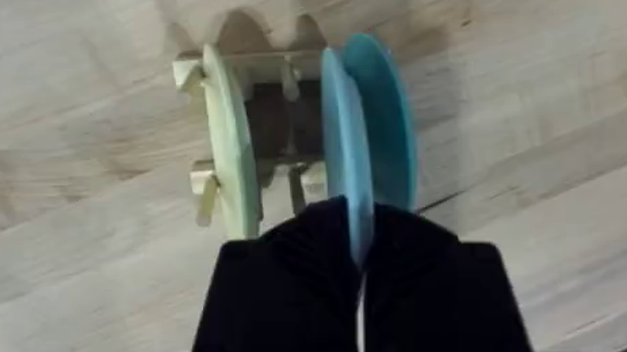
Say the depth of pixel (327, 11). Tell me briefly. Pixel (327, 11) sits about 29.6 cm away.
Is the dish rack at (271, 125) less than 74 cm out from the lens? Reply YES or NO. YES
Which of these is closer to the viewer: pixel (188, 305) or pixel (23, 160)? Tell me briefly. Pixel (23, 160) is closer.
What distance is pixel (302, 92) from the camera at? Tell me briefly. It's roughly 31.0 cm from the lens.
